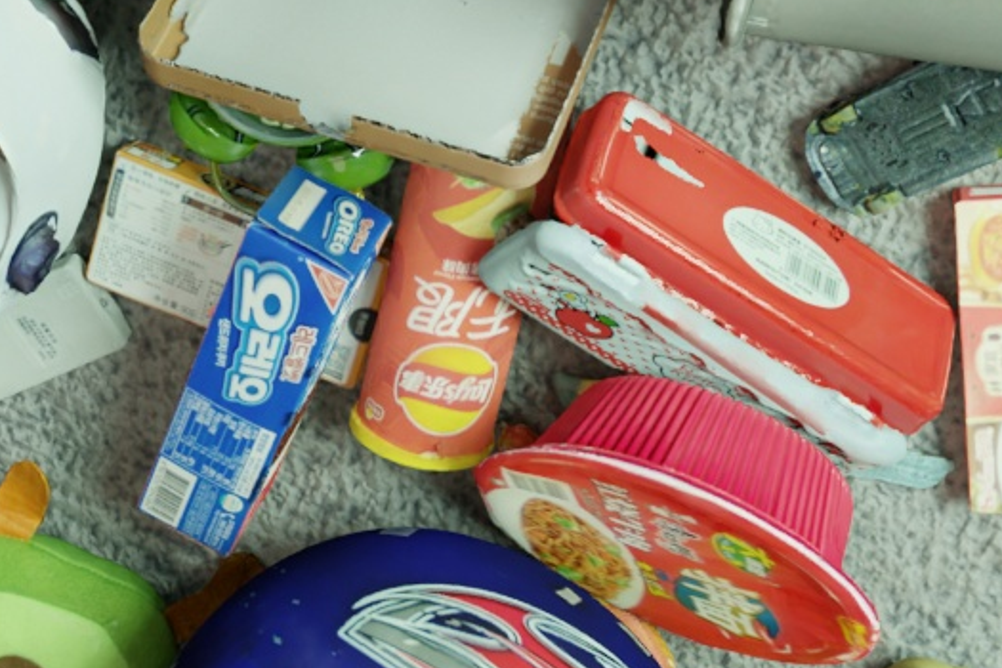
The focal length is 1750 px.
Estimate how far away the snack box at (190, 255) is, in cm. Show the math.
Edge pixels: (104, 193), (373, 303)
Real span across the line of sight ≈ 14.6 cm
Span in the image = √((373 - 104)² + (303 - 193)²) = 291 px
Depth = focal length · real span / span in the image = 1750 · 14.6 / 291 = 87.8 cm
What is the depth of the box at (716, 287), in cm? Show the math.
Edge pixels: (533, 221), (938, 482)
Real span across the line of sight ≈ 21.6 cm
Span in the image = √((938 - 533)² + (482 - 221)²) = 482 px
Depth = focal length · real span / span in the image = 1750 · 21.6 / 482 = 78.4 cm
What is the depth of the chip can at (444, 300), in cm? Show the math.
Edge pixels: (476, 178), (411, 468)
Real span across the line of sight ≈ 14.0 cm
Span in the image = √((476 - 411)² + (468 - 178)²) = 297 px
Depth = focal length · real span / span in the image = 1750 · 14.0 / 297 = 82.5 cm
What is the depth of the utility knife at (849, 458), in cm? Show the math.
Edge pixels: (578, 382), (941, 484)
Real span across the line of sight ≈ 18.2 cm
Span in the image = √((941 - 578)² + (484 - 382)²) = 377 px
Depth = focal length · real span / span in the image = 1750 · 18.2 / 377 = 84.5 cm
